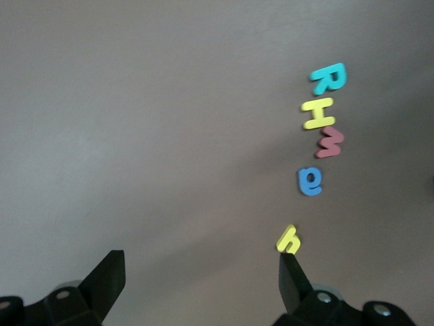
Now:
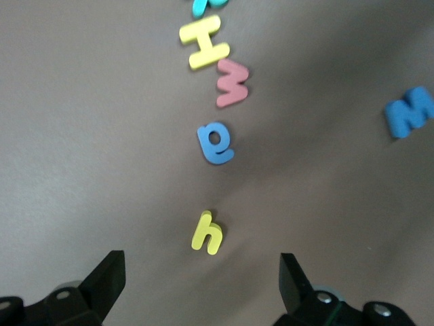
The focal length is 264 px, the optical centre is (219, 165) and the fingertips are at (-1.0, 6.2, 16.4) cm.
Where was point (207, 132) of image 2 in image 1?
[307, 173]
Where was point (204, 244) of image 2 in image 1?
[286, 248]
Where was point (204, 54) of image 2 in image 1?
[316, 121]
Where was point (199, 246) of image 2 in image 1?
[282, 248]
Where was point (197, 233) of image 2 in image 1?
[283, 239]
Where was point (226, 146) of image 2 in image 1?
[317, 184]
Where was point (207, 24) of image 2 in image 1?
[323, 102]
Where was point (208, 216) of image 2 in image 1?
[293, 229]
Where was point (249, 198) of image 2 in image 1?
[324, 222]
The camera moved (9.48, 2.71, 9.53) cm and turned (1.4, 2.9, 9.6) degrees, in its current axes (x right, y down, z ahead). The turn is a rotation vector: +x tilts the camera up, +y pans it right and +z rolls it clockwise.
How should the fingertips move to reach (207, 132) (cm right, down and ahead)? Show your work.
Match in image 1: (307, 173)
Lens distortion: small
Corrected for the turn = (307, 173) rotated by (-1.4, -2.9, -9.6) degrees = (293, 166)
Parallax in x = 293 - 207 = 86 px
Pixels from centre = 293 - 219 = 74 px
Depth = (focal length * move right - pixels from centre * move ahead) / parallax = (264 * 9.48 - 74 * 9.53) / 86 = (2502.72 - 705.22) / 86 = 1797.5 / 86 = 20.9 cm
Right of the camera = (x - centre x) * depth / focal length = (207 - 219) * 20.9 / 264 = -0.9 cm
Down from the camera = (y - centre y) * depth / focal length = (132 - 165) * 20.9 / 264 = -2.6 cm
From the fingertips = (right, down, depth) - fingertips = (-0.9, -2.6, 20.9) - (-1.0, 6.2, 16.4) = (0.1, -8.8, 4.5) cm
Between the fingers? no
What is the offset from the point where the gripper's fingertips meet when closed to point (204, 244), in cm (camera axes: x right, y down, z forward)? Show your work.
Match in image 1: (286, 248)
Lens distortion: small
Corrected for the turn = (286, 248) rotated by (-1.4, -2.9, -9.6) degrees = (286, 243)
Parallax in x = 286 - 204 = 82 px
Pixels from centre = 286 - 219 = 67 px
Depth = (focal length * move right - pixels from centre * move ahead) / parallax = (264 * 9.48 - 67 * 9.53) / 82 = (2502.72 - 638.51) / 82 = 1864.21 / 82 = 22.7 cm
Right of the camera = (x - centre x) * depth / focal length = (204 - 219) * 22.7 / 264 = -1.3 cm
Down from the camera = (y - centre y) * depth / focal length = (244 - 165) * 22.7 / 264 = 6.8 cm
From the fingertips = (right, down, depth) - fingertips = (-1.3, 6.8, 22.7) - (-1.0, 6.2, 16.4) = (-0.3, 0.6, 6.3) cm
Between the fingers? no
